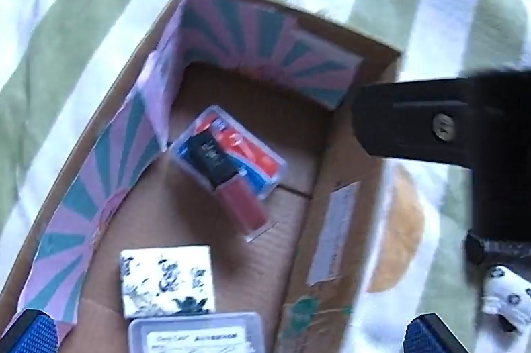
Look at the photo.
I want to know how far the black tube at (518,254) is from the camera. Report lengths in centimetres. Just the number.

32.5

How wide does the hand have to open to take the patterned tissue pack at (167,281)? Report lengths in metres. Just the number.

0.067

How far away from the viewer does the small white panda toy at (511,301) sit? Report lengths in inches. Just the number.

12.3

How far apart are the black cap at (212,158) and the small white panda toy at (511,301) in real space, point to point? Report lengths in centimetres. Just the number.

30.2

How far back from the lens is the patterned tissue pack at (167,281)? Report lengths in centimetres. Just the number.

29.3

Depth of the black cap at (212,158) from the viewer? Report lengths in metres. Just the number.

0.295

